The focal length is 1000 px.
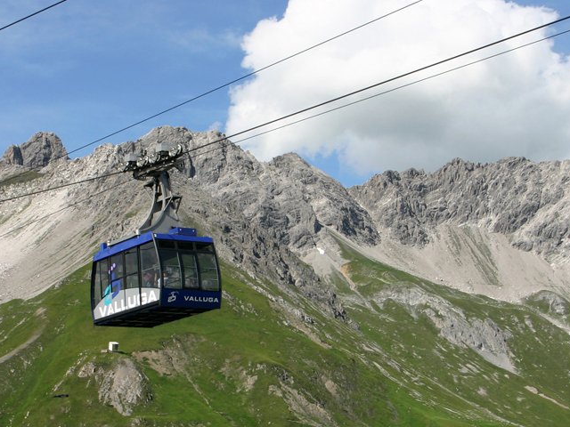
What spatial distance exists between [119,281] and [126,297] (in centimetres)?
131

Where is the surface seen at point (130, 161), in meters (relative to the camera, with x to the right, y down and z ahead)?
(-9.66, -3.27, 62.02)

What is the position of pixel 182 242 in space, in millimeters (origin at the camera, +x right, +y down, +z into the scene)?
(-6470, 1828, 62675)

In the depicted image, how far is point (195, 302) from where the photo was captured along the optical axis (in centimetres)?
6191

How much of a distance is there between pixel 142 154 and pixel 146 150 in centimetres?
340

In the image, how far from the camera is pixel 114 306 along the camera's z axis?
211 ft

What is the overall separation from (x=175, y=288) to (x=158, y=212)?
264 inches

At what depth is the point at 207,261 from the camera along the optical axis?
63.4m

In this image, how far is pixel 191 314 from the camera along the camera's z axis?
211 ft

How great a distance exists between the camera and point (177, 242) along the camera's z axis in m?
62.5

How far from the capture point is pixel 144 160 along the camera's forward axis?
62035 millimetres

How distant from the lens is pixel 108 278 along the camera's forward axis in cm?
6517

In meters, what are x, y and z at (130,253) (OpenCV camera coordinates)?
(-9.81, 2.53, 62.98)

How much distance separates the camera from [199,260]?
63.0 m

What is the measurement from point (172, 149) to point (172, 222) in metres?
6.27

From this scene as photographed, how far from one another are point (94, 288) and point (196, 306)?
9038 mm

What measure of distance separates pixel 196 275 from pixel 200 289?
946 mm

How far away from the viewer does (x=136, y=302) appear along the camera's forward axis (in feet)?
204
